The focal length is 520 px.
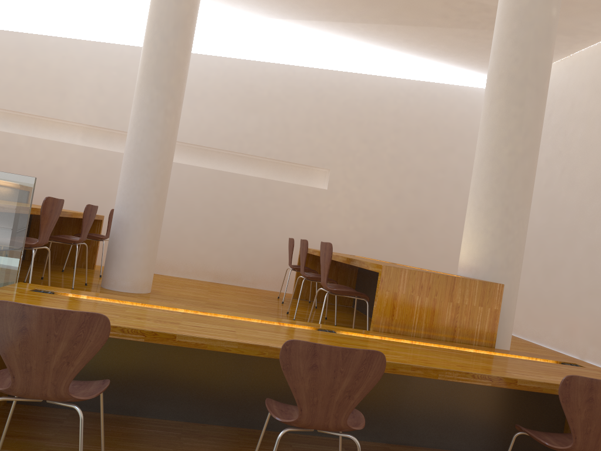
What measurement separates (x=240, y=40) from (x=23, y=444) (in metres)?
5.52

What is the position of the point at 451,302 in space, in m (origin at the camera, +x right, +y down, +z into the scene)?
(0.88, 0.45, 3.04)

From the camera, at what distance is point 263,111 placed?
655 cm

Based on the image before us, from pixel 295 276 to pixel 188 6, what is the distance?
10.1 feet

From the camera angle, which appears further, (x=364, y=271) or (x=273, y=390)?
(x=364, y=271)

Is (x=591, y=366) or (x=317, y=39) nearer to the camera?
(x=591, y=366)

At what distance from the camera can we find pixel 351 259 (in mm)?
3681

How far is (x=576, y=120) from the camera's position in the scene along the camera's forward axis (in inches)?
216

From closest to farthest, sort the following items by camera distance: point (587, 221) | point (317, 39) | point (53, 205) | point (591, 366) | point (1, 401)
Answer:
point (1, 401) < point (591, 366) < point (53, 205) < point (587, 221) < point (317, 39)

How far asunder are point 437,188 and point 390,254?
3.56 ft

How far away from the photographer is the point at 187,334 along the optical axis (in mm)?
2059

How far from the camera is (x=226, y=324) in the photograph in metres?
2.41

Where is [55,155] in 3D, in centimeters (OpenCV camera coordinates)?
(-291, -83, 617)

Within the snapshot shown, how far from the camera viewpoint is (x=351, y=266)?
6170 millimetres

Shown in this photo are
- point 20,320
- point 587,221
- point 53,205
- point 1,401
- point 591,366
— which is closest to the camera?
point 20,320

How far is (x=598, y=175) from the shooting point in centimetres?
502

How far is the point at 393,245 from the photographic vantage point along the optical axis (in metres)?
6.79

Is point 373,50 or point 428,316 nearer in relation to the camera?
point 428,316

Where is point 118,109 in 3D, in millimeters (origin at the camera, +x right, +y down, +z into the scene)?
(-2199, -1399, 6282)

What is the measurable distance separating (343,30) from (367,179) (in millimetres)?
1846

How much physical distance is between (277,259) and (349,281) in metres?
0.98

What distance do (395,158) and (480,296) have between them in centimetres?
395

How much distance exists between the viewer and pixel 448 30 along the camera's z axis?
5.66m
